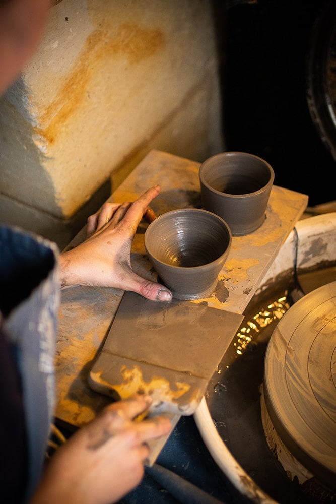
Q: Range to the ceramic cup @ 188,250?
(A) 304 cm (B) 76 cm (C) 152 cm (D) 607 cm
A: (B)
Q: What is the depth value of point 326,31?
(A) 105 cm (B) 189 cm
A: (A)
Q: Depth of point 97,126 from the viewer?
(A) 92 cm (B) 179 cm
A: (A)
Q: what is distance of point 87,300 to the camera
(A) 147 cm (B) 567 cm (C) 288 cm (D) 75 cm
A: (D)
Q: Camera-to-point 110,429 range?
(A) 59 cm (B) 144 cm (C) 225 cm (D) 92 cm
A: (A)
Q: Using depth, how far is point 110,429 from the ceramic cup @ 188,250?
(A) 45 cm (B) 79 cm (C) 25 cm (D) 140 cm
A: (C)
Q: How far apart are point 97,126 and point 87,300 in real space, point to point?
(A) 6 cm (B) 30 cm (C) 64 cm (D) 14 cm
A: (B)
